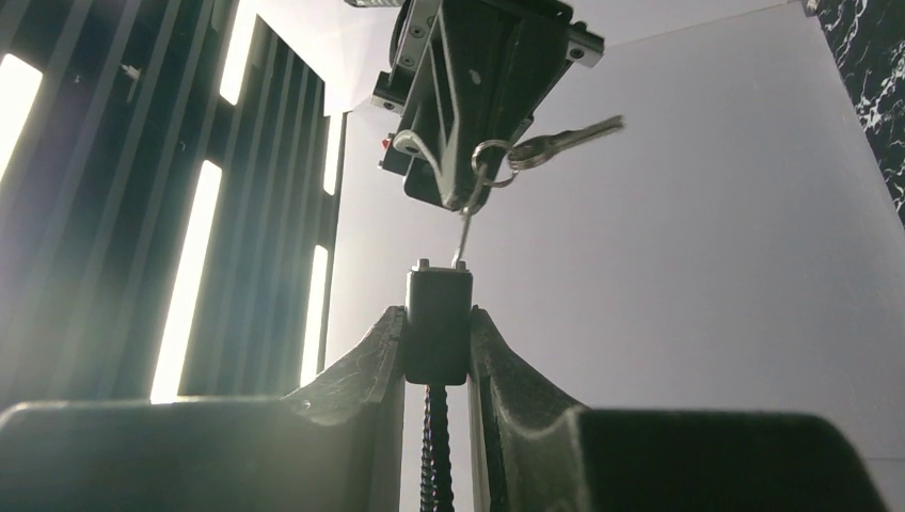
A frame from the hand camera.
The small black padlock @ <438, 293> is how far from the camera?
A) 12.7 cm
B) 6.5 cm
A
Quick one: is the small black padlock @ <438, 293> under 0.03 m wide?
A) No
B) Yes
B
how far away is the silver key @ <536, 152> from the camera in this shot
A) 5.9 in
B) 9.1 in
A
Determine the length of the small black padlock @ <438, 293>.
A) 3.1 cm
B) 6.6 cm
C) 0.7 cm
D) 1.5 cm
A
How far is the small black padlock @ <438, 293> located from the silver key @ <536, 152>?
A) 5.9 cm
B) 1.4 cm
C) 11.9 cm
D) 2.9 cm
A
